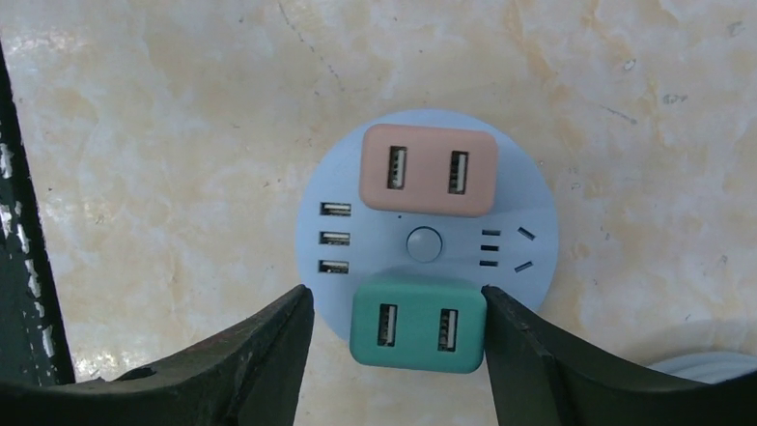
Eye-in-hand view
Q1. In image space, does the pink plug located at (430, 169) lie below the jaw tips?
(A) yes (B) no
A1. B

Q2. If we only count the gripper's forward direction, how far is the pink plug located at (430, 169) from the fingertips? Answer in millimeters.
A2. 12 millimeters

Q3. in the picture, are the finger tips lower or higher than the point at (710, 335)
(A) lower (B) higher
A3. B

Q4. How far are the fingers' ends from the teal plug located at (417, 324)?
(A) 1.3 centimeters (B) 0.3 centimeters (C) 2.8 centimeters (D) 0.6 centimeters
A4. C

